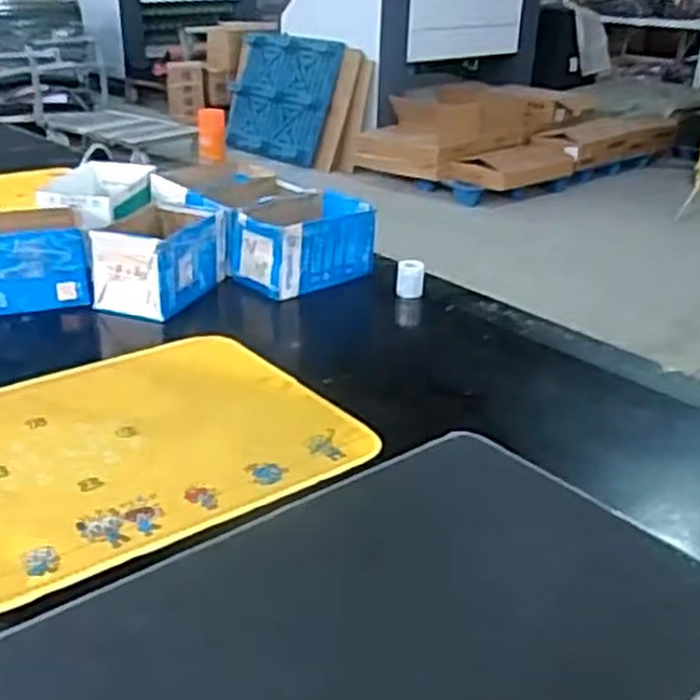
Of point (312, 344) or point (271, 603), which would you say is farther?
point (312, 344)

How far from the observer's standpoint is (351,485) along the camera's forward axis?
1.095 metres

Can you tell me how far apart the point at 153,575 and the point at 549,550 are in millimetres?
513

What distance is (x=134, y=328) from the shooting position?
1.705m

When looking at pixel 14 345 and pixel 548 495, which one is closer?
pixel 548 495

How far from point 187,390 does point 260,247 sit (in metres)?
0.506

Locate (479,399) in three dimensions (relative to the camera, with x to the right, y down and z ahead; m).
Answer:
(0.210, 0.081, 1.347)

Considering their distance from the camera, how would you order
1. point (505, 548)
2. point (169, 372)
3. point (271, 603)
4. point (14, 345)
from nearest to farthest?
1. point (271, 603)
2. point (505, 548)
3. point (169, 372)
4. point (14, 345)

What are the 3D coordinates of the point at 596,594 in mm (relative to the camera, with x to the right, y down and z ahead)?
(312, 309, 1041)

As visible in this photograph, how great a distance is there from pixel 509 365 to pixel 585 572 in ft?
1.728

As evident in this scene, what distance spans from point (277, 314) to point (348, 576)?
821 mm

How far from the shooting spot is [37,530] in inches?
39.52

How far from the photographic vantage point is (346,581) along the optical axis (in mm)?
1033

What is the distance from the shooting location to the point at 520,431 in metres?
1.293

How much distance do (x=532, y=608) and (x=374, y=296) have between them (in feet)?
3.200

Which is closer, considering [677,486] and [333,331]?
[677,486]

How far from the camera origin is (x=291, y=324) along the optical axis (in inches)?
69.14

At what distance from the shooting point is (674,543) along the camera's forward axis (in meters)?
1.055

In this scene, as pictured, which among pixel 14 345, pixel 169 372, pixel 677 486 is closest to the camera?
pixel 677 486

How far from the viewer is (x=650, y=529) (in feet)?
3.546

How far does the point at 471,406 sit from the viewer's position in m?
1.327

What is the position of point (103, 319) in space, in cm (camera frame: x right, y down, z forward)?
(-51.0, -6.3, 169.4)

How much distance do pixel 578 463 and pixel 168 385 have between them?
67.2cm
